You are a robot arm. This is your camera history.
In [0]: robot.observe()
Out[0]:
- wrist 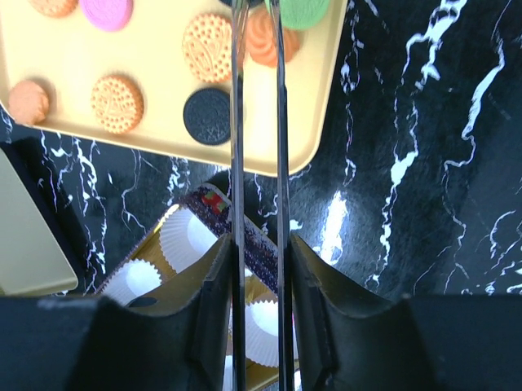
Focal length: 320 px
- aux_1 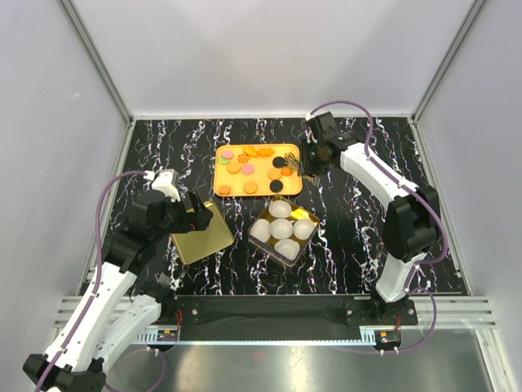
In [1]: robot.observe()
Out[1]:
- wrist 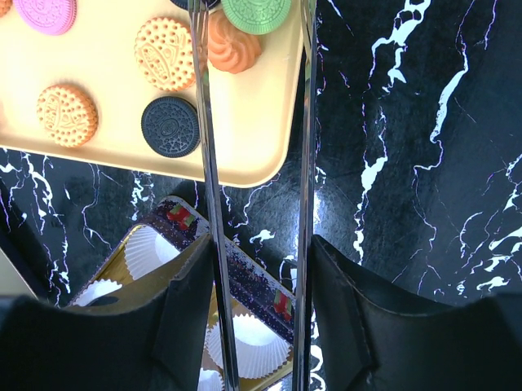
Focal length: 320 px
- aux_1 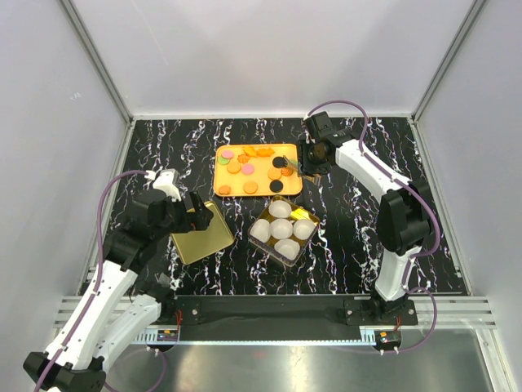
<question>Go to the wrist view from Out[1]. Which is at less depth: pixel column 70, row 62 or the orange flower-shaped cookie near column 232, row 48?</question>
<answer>the orange flower-shaped cookie near column 232, row 48</answer>
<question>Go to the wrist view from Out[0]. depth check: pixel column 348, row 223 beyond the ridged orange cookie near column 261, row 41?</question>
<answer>yes</answer>
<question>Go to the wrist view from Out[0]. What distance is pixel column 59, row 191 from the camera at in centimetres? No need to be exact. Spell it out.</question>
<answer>thirty-four centimetres</answer>
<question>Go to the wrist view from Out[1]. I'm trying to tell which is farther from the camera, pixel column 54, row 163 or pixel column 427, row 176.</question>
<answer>pixel column 54, row 163</answer>
